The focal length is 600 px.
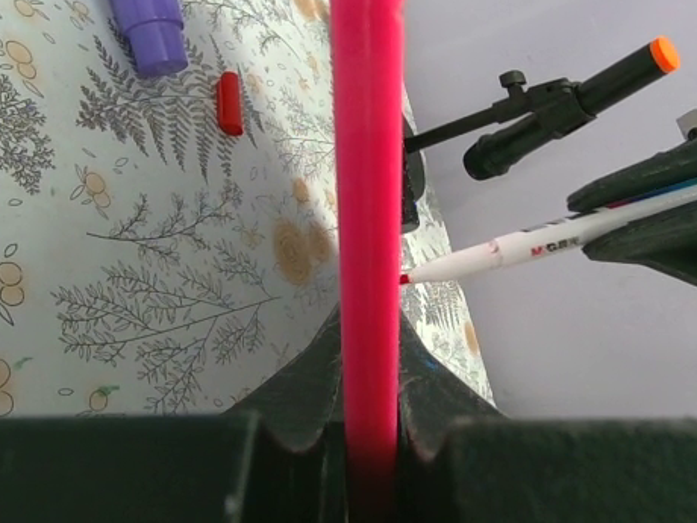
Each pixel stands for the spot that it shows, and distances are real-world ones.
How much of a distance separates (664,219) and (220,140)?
260mm

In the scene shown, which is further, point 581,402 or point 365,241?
point 581,402

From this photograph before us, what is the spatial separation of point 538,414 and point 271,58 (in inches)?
21.12

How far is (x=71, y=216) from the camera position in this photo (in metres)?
0.248

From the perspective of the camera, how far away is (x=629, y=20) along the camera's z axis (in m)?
0.676

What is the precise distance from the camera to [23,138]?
0.779 feet

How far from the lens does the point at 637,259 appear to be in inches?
7.22

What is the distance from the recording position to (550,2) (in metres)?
0.714

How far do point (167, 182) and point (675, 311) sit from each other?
596mm

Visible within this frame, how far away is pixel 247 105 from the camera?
1.295 feet

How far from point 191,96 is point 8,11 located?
110 mm

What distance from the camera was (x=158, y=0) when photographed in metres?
0.293

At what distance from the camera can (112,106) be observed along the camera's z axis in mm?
285

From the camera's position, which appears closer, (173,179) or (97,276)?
(97,276)

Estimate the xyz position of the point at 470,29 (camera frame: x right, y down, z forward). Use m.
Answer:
(0.160, -0.303, 0.759)

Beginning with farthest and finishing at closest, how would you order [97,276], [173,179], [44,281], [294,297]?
[294,297], [173,179], [97,276], [44,281]

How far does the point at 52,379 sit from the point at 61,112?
114 mm

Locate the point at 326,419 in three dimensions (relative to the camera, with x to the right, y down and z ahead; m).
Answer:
(-0.003, 0.021, 0.081)

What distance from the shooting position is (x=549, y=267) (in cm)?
71.9

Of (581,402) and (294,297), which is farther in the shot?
(581,402)

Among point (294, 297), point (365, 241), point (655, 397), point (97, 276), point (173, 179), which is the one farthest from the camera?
point (655, 397)

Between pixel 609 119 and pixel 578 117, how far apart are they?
0.163m

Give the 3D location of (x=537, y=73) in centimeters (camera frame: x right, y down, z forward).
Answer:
(23.6, -23.5, 72.3)
